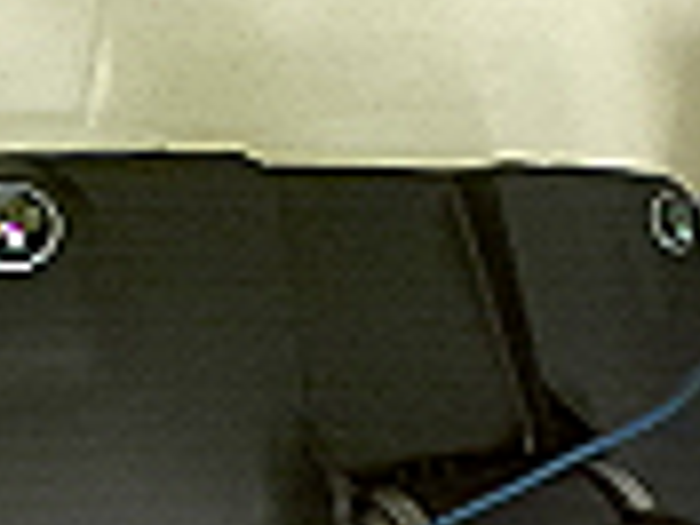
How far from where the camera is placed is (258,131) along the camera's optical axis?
2.734 ft

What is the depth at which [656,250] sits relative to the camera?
633 mm

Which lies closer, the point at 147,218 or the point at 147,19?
the point at 147,218

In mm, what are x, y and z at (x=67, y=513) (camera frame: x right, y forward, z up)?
(-162, 405, -144)

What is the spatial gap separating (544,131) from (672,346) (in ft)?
1.54

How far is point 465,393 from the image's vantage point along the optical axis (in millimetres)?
545

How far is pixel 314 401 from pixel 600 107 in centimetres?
75.4

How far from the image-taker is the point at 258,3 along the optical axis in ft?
2.85

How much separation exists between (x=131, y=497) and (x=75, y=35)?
0.54 m

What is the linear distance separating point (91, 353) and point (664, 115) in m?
0.96

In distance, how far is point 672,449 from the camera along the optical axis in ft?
1.88

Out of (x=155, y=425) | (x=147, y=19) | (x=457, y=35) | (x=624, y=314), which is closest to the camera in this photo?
(x=155, y=425)

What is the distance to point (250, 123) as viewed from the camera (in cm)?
83.1

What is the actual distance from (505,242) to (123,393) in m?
0.31

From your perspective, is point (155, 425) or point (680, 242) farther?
point (680, 242)

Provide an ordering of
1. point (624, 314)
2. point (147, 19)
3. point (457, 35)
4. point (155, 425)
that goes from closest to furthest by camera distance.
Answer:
point (155, 425) → point (624, 314) → point (147, 19) → point (457, 35)

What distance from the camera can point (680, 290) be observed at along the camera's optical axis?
2.072ft

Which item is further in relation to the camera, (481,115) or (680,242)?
(481,115)

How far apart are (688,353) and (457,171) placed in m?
0.25

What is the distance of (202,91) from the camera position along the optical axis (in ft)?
2.67

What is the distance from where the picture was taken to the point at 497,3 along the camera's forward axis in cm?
101.5

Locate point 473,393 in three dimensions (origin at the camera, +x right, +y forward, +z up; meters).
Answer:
(0.094, 0.548, -0.101)

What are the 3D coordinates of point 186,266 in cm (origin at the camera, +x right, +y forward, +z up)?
(-10.6, 46.7, -0.3)
